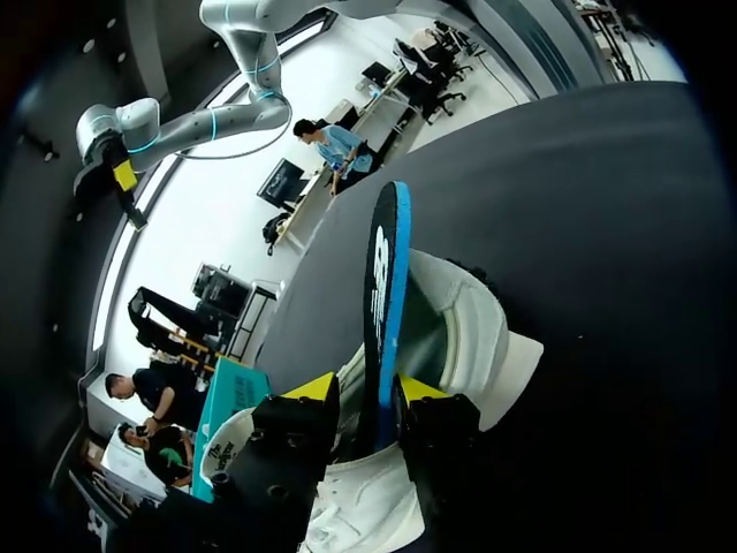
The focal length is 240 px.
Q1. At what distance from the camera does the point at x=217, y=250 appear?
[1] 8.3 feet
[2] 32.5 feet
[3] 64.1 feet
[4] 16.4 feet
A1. 1

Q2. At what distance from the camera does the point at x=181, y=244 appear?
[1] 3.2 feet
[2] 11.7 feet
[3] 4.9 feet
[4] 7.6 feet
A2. 4

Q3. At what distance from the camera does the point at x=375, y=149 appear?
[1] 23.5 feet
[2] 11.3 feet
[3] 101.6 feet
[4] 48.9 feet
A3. 2

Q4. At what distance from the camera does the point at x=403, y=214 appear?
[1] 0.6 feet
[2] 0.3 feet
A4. 2

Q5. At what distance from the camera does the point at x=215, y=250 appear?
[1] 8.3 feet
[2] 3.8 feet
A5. 1

